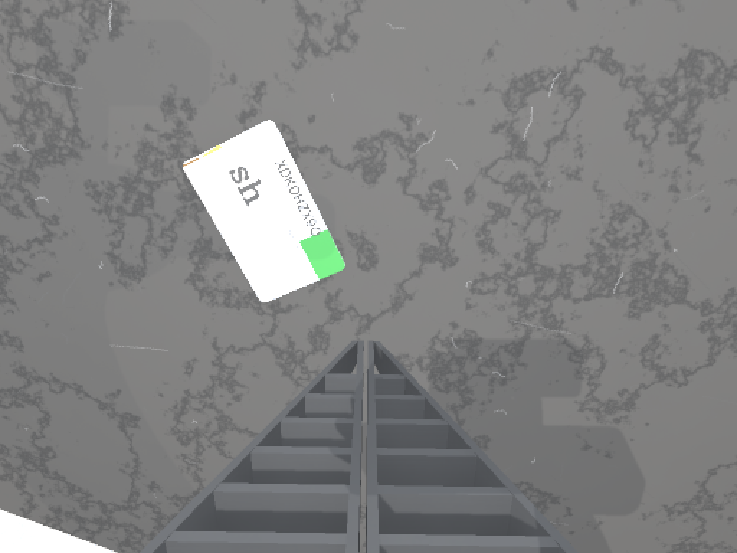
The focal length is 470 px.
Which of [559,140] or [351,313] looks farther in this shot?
[351,313]

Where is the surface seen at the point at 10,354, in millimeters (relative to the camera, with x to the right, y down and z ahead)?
(-219, 48, 286)

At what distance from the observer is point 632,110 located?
22.4 centimetres

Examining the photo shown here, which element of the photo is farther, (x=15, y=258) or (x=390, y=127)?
(x=15, y=258)

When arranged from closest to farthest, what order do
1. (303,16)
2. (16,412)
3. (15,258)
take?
(303,16) < (15,258) < (16,412)

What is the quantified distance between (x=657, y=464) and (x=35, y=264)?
39.5 centimetres

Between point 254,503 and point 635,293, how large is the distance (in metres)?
0.252

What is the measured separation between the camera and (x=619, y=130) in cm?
22.8

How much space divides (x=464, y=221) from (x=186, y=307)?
0.165 meters

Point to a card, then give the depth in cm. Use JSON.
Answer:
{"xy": [265, 212], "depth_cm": 24.8}

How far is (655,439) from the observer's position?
0.957 ft

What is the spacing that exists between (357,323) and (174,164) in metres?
0.130

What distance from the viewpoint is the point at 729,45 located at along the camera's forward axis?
0.213 meters

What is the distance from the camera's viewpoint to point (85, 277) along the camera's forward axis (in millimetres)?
266

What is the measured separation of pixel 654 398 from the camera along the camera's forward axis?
281 mm

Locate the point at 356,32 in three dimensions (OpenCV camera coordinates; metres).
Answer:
(-0.006, -0.113, 0.216)

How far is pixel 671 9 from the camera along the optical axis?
20.9 centimetres

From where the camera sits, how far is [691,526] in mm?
316
